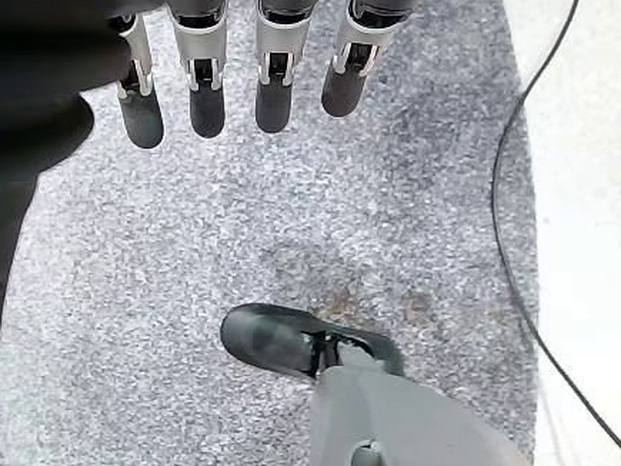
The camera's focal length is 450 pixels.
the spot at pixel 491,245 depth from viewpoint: 53 centimetres
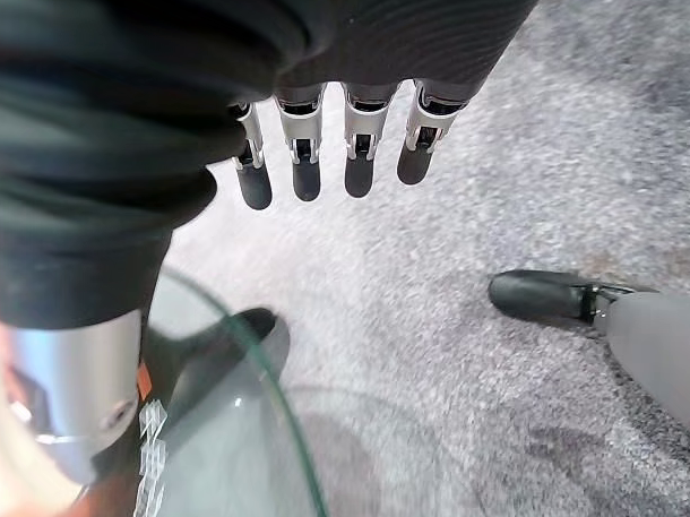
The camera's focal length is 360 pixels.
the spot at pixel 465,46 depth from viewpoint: 9 centimetres
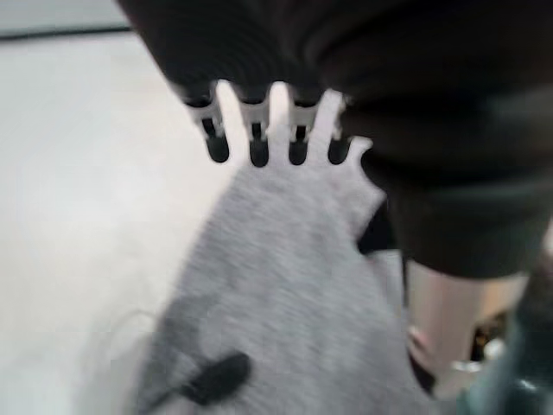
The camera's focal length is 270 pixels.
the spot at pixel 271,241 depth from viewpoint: 66 centimetres
